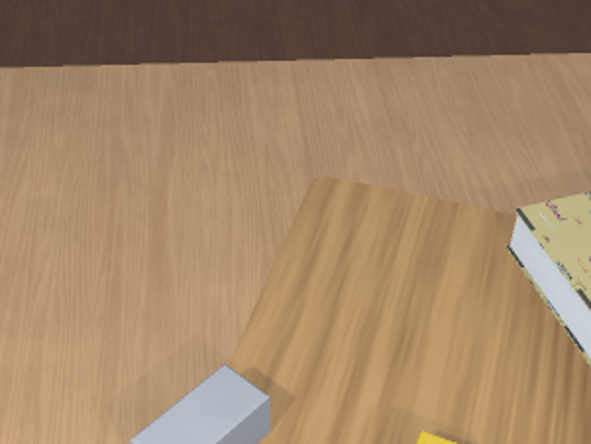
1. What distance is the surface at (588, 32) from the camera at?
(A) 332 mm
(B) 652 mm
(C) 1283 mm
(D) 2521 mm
(D) 2521 mm
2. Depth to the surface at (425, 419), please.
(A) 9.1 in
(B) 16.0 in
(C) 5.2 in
(B) 16.0 in
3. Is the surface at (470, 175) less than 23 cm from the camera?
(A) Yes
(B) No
(B) No
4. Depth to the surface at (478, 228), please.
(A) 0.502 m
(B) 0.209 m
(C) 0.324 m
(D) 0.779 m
(A) 0.502 m
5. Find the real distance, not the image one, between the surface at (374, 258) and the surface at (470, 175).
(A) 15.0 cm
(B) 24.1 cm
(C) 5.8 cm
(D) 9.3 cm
(D) 9.3 cm
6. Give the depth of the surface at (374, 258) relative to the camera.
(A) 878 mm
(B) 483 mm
(B) 483 mm
